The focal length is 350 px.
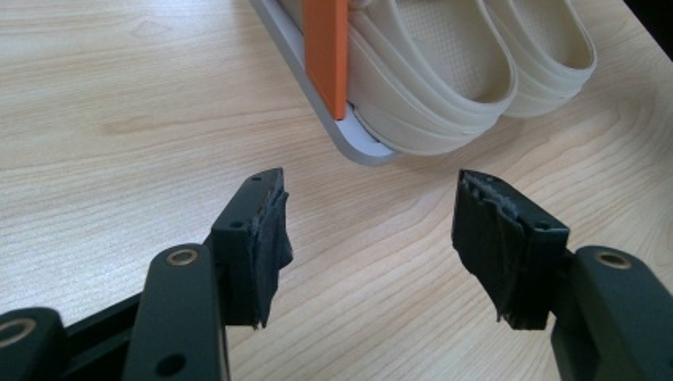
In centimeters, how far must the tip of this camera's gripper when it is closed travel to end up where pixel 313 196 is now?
8.3

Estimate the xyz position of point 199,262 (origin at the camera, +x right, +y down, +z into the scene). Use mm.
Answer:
(-27, 14, 67)

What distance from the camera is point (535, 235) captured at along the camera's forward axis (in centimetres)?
7.1

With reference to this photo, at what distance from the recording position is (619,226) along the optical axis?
11.07 inches

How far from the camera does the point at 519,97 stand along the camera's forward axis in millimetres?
232

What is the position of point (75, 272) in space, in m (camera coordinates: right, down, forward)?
(-0.107, 0.033, 0.139)

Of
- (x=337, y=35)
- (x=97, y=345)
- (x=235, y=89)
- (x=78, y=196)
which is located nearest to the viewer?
(x=97, y=345)

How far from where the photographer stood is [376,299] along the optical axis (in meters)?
0.18

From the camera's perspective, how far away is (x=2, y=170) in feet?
0.47

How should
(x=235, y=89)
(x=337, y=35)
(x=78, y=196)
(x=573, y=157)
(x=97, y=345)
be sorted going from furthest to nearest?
(x=573, y=157) → (x=235, y=89) → (x=337, y=35) → (x=78, y=196) → (x=97, y=345)

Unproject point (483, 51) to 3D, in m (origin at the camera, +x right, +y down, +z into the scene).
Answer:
(0.088, -0.084, 0.206)

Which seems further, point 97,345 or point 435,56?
point 435,56

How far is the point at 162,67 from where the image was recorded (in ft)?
0.62

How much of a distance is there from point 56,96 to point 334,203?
0.478 ft

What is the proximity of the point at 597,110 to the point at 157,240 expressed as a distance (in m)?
0.40

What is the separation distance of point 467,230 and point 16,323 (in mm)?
98

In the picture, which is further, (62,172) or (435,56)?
(435,56)

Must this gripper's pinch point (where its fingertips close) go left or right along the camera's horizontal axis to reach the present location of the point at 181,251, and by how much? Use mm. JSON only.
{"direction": "left", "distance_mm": 42}

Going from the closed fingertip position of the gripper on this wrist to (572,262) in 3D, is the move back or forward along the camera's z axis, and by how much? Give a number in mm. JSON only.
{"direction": "back", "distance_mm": 42}

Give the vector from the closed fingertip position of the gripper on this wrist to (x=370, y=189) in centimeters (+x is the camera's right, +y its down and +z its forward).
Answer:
(1.0, -0.3, 9.5)

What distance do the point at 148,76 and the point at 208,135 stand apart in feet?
0.15

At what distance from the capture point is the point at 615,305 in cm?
5.5

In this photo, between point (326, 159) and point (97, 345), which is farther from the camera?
point (326, 159)

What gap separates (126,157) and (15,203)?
0.04 metres

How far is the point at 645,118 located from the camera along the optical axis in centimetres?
36.8

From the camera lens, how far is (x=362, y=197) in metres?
0.20

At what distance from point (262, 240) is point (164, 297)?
24 mm
